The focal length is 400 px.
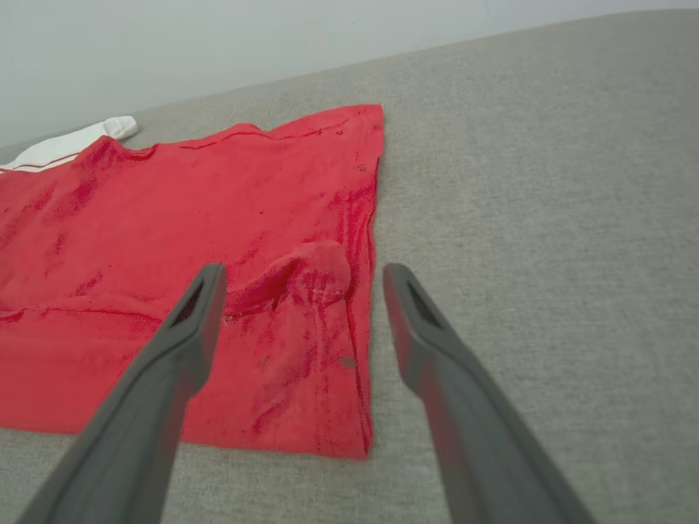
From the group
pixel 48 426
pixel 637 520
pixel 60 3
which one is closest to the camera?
pixel 637 520

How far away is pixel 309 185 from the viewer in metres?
0.254

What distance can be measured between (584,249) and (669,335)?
4.9 cm

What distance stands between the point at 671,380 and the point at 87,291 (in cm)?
29.9

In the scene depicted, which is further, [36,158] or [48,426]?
[36,158]

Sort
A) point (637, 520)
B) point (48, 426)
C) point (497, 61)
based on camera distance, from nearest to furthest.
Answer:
point (637, 520) → point (48, 426) → point (497, 61)

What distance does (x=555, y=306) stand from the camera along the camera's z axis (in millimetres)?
187

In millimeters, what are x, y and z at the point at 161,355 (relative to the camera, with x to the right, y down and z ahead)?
(-36, 18, 72)

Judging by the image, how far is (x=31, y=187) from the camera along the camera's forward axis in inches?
12.80

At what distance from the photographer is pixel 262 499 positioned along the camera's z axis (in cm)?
15.9

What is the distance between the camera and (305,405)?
166 mm

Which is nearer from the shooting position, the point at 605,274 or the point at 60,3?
the point at 605,274

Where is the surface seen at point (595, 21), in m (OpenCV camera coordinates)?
(0.218, -0.215, 0.366)

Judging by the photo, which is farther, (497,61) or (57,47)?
(57,47)

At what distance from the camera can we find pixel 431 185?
9.57 inches

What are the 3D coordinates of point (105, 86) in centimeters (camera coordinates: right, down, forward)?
(-39.7, -28.7, 58.7)

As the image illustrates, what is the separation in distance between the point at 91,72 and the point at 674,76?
712mm

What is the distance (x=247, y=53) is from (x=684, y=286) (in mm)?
562

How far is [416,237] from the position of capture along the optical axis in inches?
8.67

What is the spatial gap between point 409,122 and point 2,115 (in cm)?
77.5

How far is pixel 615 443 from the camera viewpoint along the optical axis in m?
0.155

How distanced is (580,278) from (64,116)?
796 millimetres

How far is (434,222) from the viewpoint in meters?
0.225
